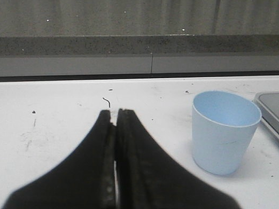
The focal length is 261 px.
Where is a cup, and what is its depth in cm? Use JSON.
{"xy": [225, 131], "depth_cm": 28.3}
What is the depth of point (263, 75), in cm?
57.1
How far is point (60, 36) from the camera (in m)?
0.508
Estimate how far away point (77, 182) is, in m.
0.065
